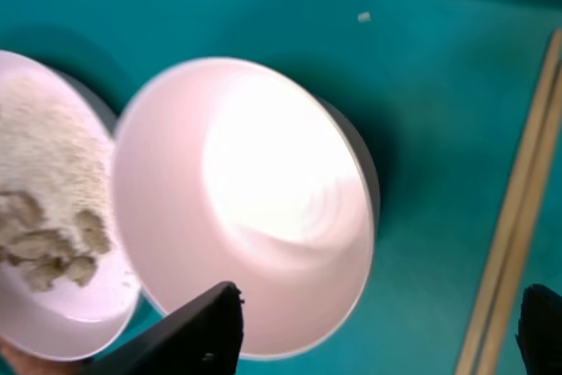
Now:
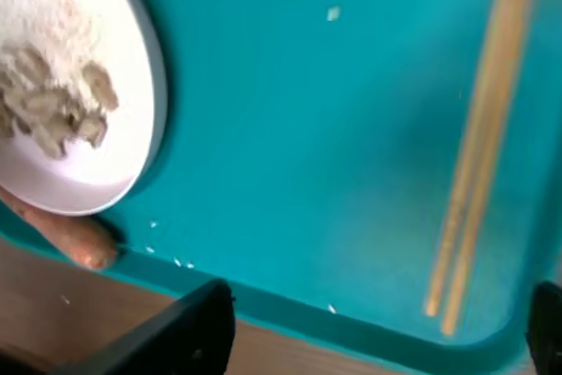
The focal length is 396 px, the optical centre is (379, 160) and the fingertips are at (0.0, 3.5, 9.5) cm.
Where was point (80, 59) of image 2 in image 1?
[76, 204]
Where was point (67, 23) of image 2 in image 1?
[66, 170]
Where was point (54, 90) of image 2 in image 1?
[44, 233]
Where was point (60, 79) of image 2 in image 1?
[52, 223]
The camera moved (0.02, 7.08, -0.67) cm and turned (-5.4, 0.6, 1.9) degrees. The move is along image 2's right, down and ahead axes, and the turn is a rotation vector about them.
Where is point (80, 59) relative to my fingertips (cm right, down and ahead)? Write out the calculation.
Match in image 1: (76, 204)
Lens distortion: small
Corrected for the turn = (76, 204) rotated by (5.4, -0.6, -1.9) degrees = (73, 177)
Shift in y = 177 - 59 = 118 px
Pixels from centre = 177 - 160 = 17 px
Depth = (focal length * move down - pixels from centre * move ahead) / shift = (396 * 7.08 - 17 * (-0.67)) / 118 = (2803.68 - (-11.39)) / 118 = 2815.07 / 118 = 23.9 cm
Right of the camera ≈ -18.3 cm
Down from the camera ≈ -6.2 cm
From the fingertips = (right, down, depth) - fingertips = (-18.3, -6.2, 23.9) - (0.0, 3.5, 9.5) = (-18.3, -9.7, 14.4) cm
Between the fingers? no
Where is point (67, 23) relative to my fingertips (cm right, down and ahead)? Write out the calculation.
Match in image 1: (66, 170)
Lens distortion: small
Corrected for the turn = (66, 170) rotated by (5.4, -0.6, -1.9) degrees = (59, 143)
Shift in y = 143 - 23 = 120 px
Pixels from centre = 143 - 160 = -17 px
Depth = (focal length * move down - pixels from centre * move ahead) / shift = (396 * 7.08 - (-17) * (-0.67)) / 120 = (2803.68 - 11.39) / 120 = 2792.29 / 120 = 23.3 cm
Right of the camera ≈ -18.7 cm
Down from the camera ≈ -8.1 cm
From the fingertips = (right, down, depth) - fingertips = (-18.7, -8.1, 23.3) - (0.0, 3.5, 9.5) = (-18.7, -11.6, 13.8) cm
Between the fingers? no
